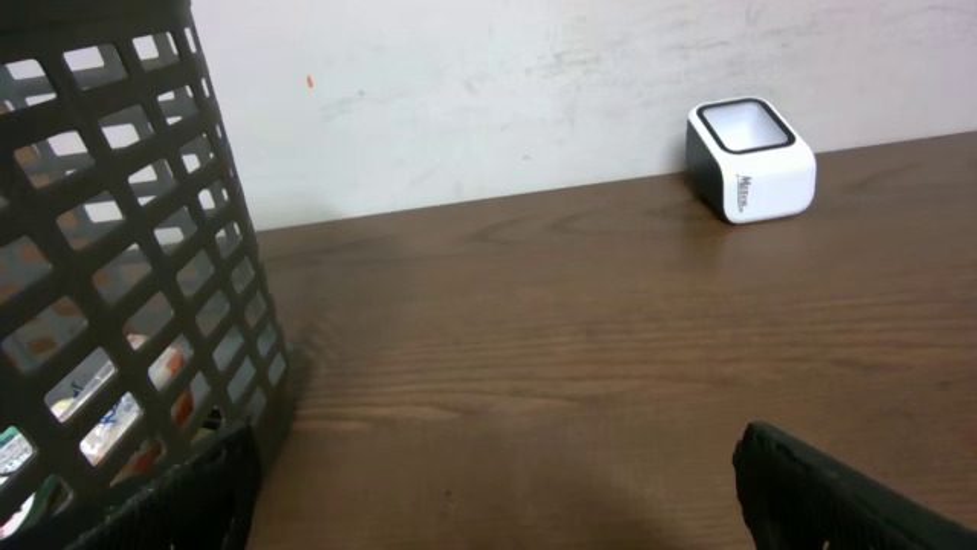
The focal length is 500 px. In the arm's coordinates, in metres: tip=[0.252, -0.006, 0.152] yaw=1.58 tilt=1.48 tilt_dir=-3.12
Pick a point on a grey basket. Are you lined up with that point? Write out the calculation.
Grey basket: at (130, 245)
Spot straight below the gripper: below the picture
Error right in the picture ≈ -0.140 m
Error up in the picture ≈ 0.103 m
Picture right, in the arm's axes = (cos(yaw), sin(yaw)) = (cos(1.58), sin(1.58)) = (-0.009, 1.000)
Picture up, in the arm's axes = (-sin(yaw), cos(yaw)) = (-1.000, -0.009)
Move = error right × picture right + error up × picture up = -0.140 × (-0.009, 1.000) + 0.103 × (-1.000, -0.009) = (-0.102, -0.141) m
Goal = tip + move = (0.252, -0.006) + (-0.102, -0.141) = (0.150, -0.147) m
Distance to move = √((-0.102)² + (-0.141)²) = 0.174 m
Lined up (within 0.02 m)? 0.174 ≥ 0.02, so no
